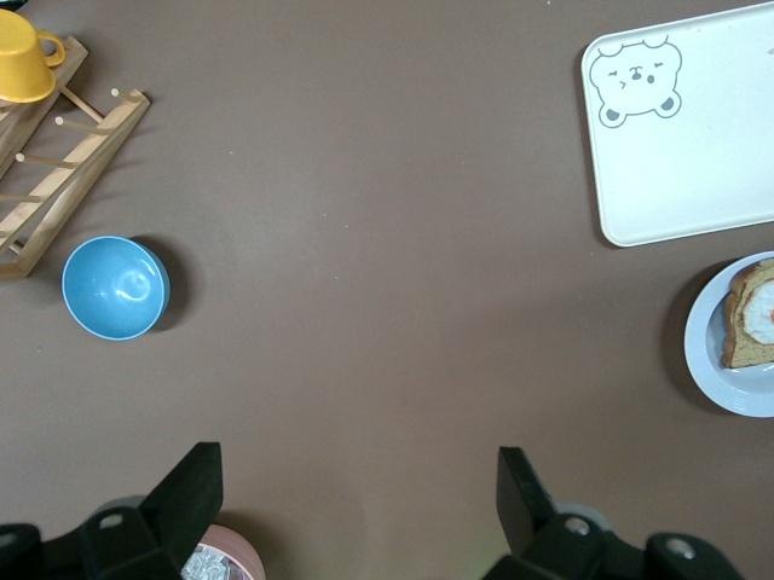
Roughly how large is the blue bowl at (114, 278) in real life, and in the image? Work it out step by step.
Actual span ~ 13.1 cm
Edges: (69, 257), (158, 317)
Span in pixels = sqrt((158 - 69)**2 + (317 - 257)**2) = 107 px
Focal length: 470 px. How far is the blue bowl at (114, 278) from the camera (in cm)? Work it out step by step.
Distance from the camera = focal length * actual span / span in pixels = 470 * 13.1 / 107 = 57.5 cm
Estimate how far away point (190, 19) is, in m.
0.600
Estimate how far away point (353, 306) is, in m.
0.644
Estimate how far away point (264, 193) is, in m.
0.627
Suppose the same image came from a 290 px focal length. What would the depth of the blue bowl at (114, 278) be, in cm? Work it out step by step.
Distance from the camera = focal length * actual span / span in pixels = 290 * 13.1 / 107 = 35.5 cm
